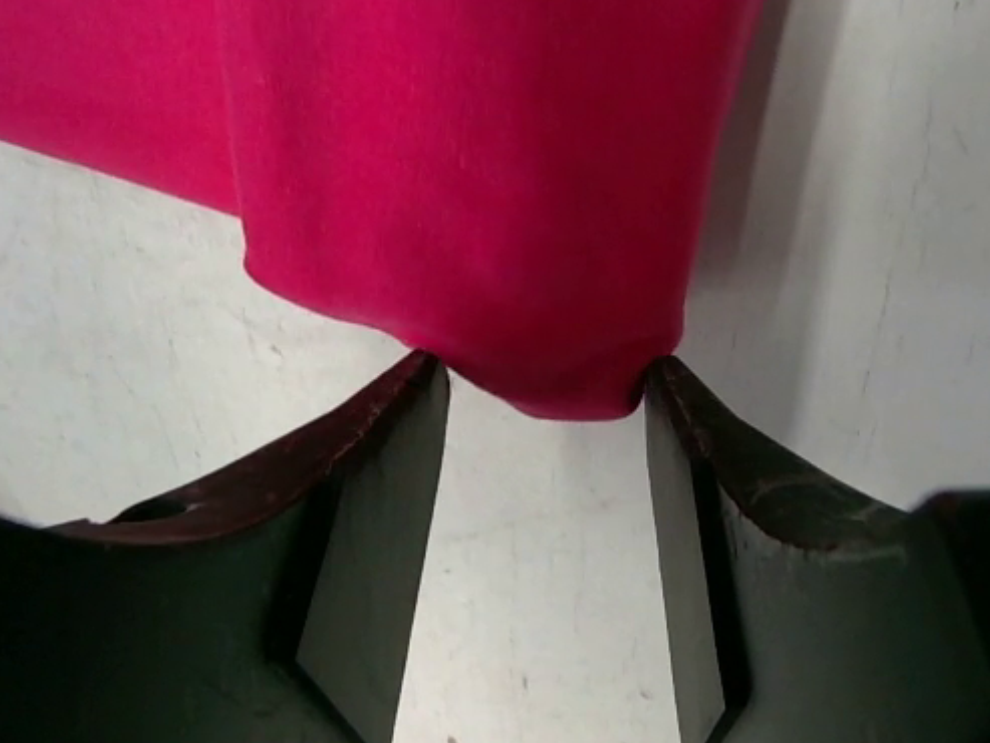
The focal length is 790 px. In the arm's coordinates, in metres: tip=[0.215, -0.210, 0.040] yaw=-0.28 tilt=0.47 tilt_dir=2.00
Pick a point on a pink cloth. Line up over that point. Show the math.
Pink cloth: pixel (422, 33)
Where the gripper would land: (542, 371)
Error right in the image ≈ -0.014 m
Error up in the image ≈ 0.064 m
Image right, in the arm's axes = (cos(yaw), sin(yaw)) = (cos(-0.28), sin(-0.28)) = (0.961, -0.276)
Image up, in the arm's axes = (-sin(yaw), cos(yaw)) = (0.276, 0.961)
Move = error right × image right + error up × image up = -0.014 × (0.961, -0.276) + 0.064 × (0.276, 0.961) = (0.004, 0.065) m
Target = tip + move = (0.215, -0.210) + (0.004, 0.065) = (0.219, -0.145) m
Length of the move = √(0.004² + 0.065²) = 0.065 m
Lined up before moving (within 0.02 m)? 0.065 ≥ 0.02, so no
